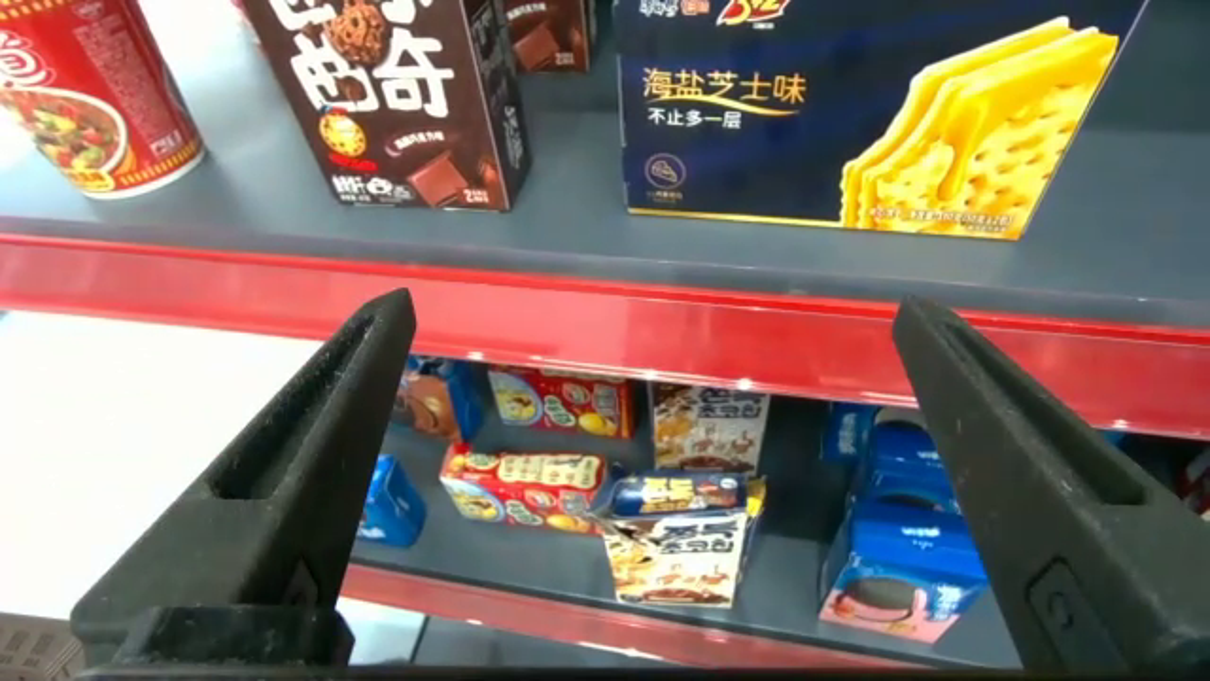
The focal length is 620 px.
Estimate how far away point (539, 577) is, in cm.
55.9
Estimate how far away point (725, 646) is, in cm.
52.4
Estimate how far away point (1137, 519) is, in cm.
7.3
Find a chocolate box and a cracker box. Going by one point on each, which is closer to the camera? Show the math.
Chocolate box: at (553, 31), depth ≈ 34.9 cm
Cracker box: at (863, 114), depth ≈ 21.4 cm
Comparison: 21.4 < 34.9
Answer: cracker box
